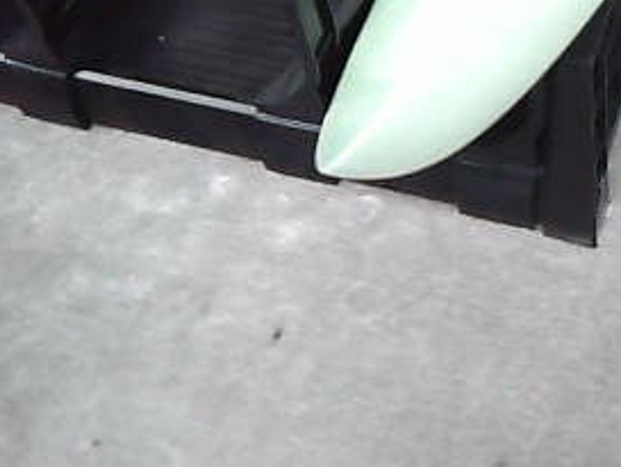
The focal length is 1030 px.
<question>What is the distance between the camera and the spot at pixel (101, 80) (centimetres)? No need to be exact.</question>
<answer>33 centimetres.</answer>
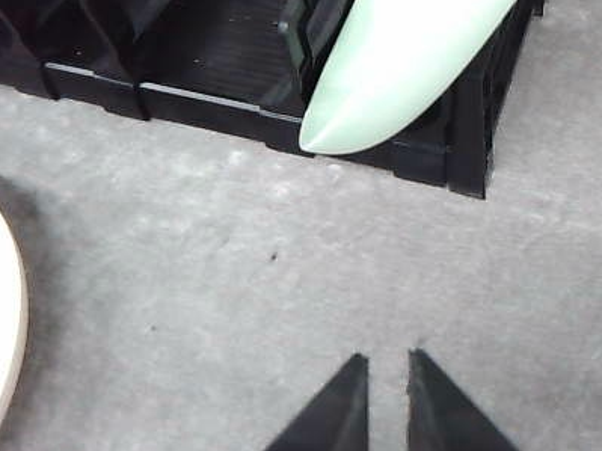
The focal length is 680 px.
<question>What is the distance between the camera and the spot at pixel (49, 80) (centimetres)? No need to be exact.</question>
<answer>36 centimetres.</answer>
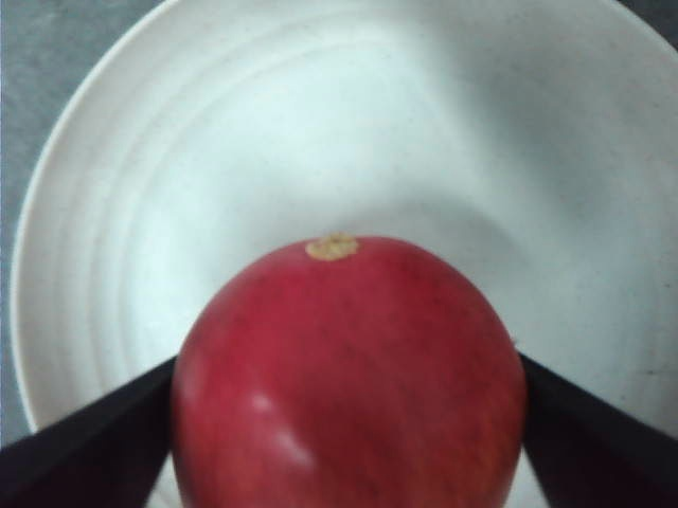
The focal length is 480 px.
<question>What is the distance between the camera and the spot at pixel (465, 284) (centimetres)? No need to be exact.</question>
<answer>10 centimetres.</answer>
